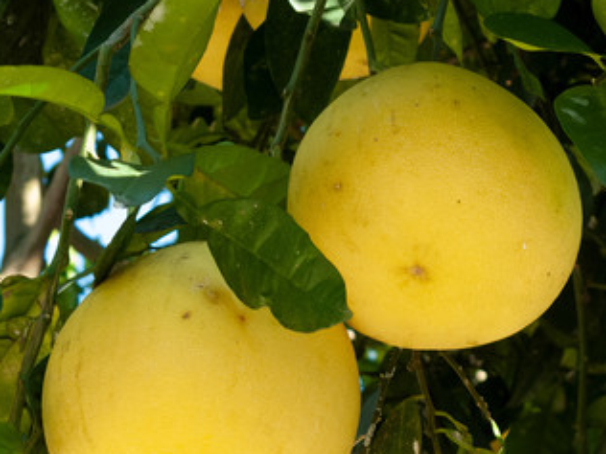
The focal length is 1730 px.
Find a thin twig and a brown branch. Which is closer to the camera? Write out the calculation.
Thin twig: pixel (582, 374), depth ~ 108.5 cm
Brown branch: pixel (43, 223), depth ~ 153.9 cm
Compare the depths: 108.5 < 153.9
Answer: thin twig
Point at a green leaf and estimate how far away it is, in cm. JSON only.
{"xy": [2, 85], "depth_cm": 72.5}
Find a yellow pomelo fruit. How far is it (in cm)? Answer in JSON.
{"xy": [196, 410], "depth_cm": 72.8}
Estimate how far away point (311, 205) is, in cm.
77.3
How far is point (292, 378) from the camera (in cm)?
74.5
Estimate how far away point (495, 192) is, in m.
0.76
